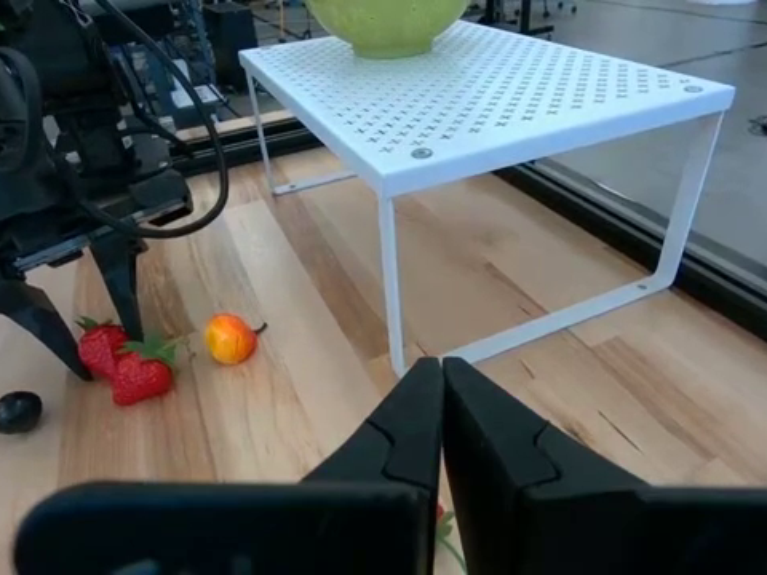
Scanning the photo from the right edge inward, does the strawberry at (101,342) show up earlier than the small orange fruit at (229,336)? no
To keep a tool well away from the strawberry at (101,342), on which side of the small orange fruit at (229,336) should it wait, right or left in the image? right
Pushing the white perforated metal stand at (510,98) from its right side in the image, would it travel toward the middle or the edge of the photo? the middle
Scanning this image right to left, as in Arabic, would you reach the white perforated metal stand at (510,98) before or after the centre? before
